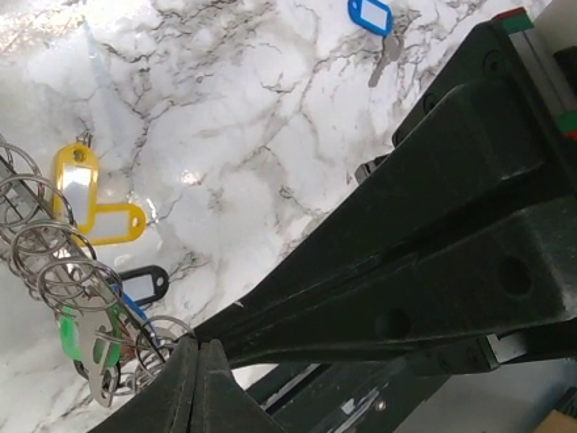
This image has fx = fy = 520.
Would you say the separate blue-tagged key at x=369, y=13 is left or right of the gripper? right
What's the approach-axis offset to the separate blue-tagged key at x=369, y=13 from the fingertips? 31.6 cm
